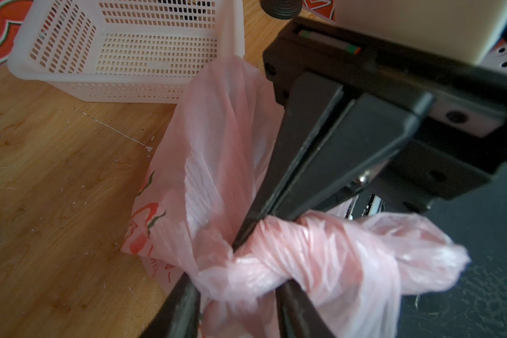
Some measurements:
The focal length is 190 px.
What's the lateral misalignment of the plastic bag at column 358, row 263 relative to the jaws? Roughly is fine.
5 centimetres right
